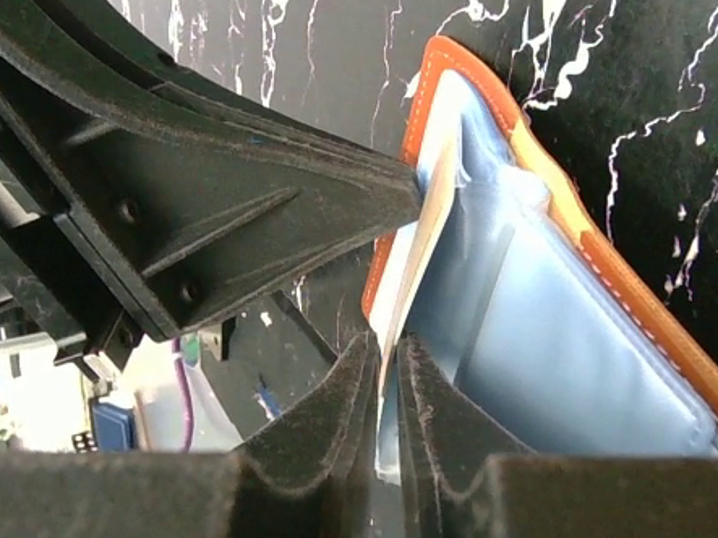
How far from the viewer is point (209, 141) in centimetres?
16.0

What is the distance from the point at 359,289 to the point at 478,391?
10.7cm

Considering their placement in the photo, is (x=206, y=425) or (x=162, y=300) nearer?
(x=162, y=300)

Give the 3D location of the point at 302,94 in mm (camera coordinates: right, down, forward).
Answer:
(-23, -71, 260)

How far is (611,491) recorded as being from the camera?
0.03 meters

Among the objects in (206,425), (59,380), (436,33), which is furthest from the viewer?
(59,380)

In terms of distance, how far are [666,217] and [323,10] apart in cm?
15.7

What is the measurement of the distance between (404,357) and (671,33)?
83 millimetres

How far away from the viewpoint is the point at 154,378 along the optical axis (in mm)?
636

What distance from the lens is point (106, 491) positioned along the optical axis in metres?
0.03

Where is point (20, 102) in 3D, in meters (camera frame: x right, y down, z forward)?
(-0.078, -0.038, 0.149)

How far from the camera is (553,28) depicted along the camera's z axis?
0.475 ft

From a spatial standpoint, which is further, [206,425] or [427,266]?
[206,425]

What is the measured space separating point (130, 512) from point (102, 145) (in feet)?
0.48

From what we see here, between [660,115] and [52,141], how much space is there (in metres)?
0.14

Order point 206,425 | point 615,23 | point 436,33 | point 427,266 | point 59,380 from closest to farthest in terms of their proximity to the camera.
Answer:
1. point 615,23
2. point 427,266
3. point 436,33
4. point 206,425
5. point 59,380

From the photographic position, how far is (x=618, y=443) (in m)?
0.12

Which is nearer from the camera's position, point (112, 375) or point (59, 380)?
point (112, 375)

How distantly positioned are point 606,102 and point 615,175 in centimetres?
1.6

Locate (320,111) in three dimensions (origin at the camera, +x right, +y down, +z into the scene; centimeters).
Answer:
(-1.5, -6.2, 24.9)

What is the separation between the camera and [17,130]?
5.90 inches

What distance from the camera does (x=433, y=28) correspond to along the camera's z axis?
0.597 ft

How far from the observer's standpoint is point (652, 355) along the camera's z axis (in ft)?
0.37
